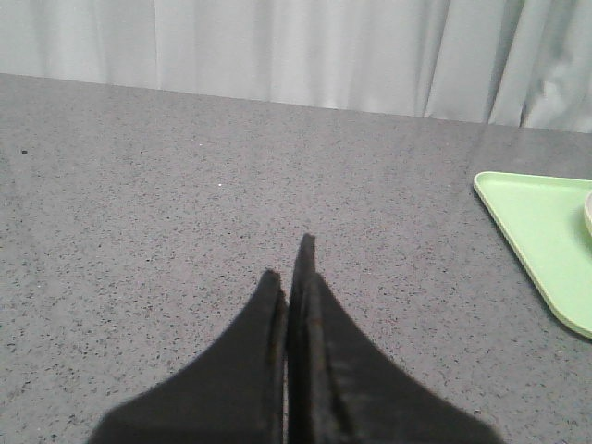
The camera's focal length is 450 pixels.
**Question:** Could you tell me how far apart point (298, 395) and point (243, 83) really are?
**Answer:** 27.5 inches.

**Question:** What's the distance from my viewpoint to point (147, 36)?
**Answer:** 27.9 inches.

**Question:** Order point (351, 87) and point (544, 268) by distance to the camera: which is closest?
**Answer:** Point (544, 268).

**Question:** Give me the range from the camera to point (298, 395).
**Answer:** 3.6 inches.

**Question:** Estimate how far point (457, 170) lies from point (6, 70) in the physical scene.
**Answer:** 28.3 inches.

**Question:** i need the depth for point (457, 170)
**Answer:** 23.9 inches.

